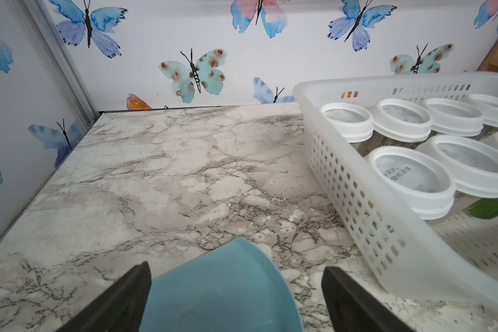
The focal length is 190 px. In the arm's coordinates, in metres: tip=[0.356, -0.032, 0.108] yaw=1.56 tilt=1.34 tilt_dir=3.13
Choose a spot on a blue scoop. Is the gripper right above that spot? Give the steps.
Blue scoop: at (225, 292)
Spot straight below the gripper: (235, 325)
Error right in the picture ≈ -0.009 m
Error up in the picture ≈ 0.023 m
Picture right, in the arm's axes = (cos(yaw), sin(yaw)) = (cos(1.56), sin(1.56)) = (0.011, 1.000)
Picture up, in the arm's axes = (-sin(yaw), cos(yaw)) = (-1.000, 0.011)
Move = error right · picture right + error up · picture up = -0.009 · (0.011, 1.000) + 0.023 · (-1.000, 0.011) = (-0.023, -0.009) m
Target = tip + move = (0.356, -0.032) + (-0.023, -0.009) = (0.333, -0.041) m
Length of the move = √((-0.023)² + (-0.009)²) = 0.025 m
Lined up (within 0.02 m)? 0.025 ≥ 0.02, so no
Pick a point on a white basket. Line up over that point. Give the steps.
White basket: at (399, 255)
Spot straight below the gripper: (235, 325)
Error right in the picture ≈ 0.116 m
Error up in the picture ≈ 0.022 m
Picture right, in the arm's axes = (cos(yaw), sin(yaw)) = (cos(1.56), sin(1.56)) = (0.011, 1.000)
Picture up, in the arm's axes = (-sin(yaw), cos(yaw)) = (-1.000, 0.011)
Move = error right · picture right + error up · picture up = 0.116 · (0.011, 1.000) + 0.022 · (-1.000, 0.011) = (-0.021, 0.116) m
Target = tip + move = (0.356, -0.032) + (-0.021, 0.116) = (0.335, 0.084) m
Length of the move = √((-0.021)² + 0.116²) = 0.118 m
Lined up to begin with (within 0.02 m)? 0.118 ≥ 0.02, so no
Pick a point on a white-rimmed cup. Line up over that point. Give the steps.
White-rimmed cup: at (421, 180)
Spot straight below the gripper: (235, 325)
Error right in the picture ≈ 0.154 m
Error up in the picture ≈ 0.071 m
Picture right, in the arm's axes = (cos(yaw), sin(yaw)) = (cos(1.56), sin(1.56)) = (0.011, 1.000)
Picture up, in the arm's axes = (-sin(yaw), cos(yaw)) = (-1.000, 0.011)
Move = error right · picture right + error up · picture up = 0.154 · (0.011, 1.000) + 0.071 · (-1.000, 0.011) = (-0.069, 0.155) m
Target = tip + move = (0.356, -0.032) + (-0.069, 0.155) = (0.287, 0.123) m
Length of the move = √((-0.069)² + 0.155²) = 0.170 m
Lined up to begin with (within 0.02 m)? 0.170 ≥ 0.02, so no
